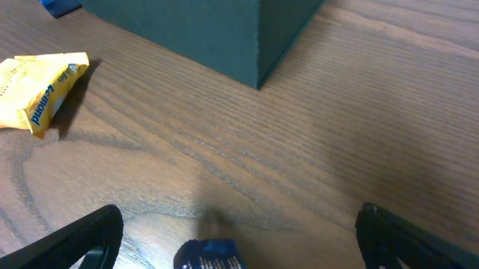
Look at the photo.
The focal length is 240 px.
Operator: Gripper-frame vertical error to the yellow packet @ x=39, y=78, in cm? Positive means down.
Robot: -3.5
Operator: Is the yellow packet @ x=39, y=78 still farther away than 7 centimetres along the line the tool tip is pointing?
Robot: Yes
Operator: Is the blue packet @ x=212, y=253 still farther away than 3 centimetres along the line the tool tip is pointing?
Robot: No
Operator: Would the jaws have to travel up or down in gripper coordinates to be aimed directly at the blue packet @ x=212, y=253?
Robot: down
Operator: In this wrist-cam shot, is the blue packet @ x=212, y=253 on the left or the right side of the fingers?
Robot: left
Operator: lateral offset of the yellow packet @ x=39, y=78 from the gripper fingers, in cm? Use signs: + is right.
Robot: -14.5
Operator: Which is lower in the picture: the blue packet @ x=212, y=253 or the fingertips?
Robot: The blue packet @ x=212, y=253
